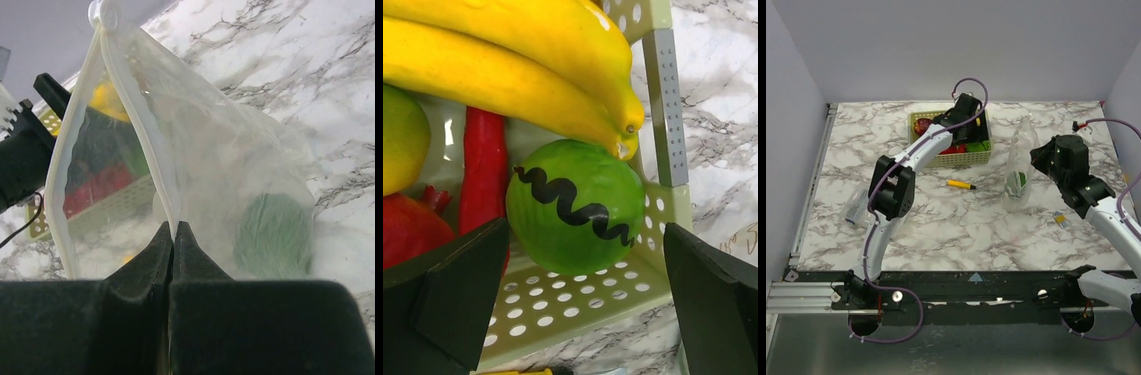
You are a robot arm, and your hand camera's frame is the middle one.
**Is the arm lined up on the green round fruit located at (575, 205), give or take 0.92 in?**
yes

